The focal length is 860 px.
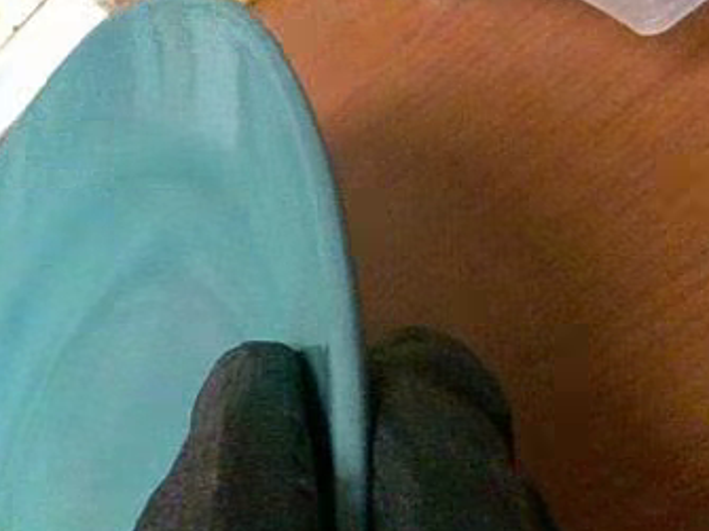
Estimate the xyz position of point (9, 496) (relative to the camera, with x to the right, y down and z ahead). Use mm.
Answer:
(-91, 61, 212)

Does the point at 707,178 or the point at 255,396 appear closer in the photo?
the point at 255,396

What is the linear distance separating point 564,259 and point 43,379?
0.136 meters

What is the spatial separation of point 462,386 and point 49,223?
0.524 feet

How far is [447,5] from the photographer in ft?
0.806

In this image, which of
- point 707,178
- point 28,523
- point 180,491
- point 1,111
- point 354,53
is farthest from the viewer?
point 1,111

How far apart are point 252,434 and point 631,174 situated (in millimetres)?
120

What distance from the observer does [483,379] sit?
3.29 inches

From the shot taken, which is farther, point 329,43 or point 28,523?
point 329,43

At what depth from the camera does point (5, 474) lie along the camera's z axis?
21.7 cm

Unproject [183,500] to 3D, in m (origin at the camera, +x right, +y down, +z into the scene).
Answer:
(-0.014, 0.019, 0.066)

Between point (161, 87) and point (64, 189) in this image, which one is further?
point (64, 189)

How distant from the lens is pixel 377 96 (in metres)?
0.241

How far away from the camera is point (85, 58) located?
181mm

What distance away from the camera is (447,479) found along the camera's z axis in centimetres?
6.8

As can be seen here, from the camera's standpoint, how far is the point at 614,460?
141 mm

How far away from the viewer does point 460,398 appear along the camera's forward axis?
3.07 inches

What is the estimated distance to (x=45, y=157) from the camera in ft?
0.672

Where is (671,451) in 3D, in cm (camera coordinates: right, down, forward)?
(4.8, 2.9, 13.6)

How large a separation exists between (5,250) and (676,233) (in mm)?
164

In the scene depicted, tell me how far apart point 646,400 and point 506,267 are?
0.140 ft

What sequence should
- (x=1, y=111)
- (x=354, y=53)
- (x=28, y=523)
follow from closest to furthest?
(x=28, y=523) < (x=354, y=53) < (x=1, y=111)

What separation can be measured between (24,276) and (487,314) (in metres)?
0.125
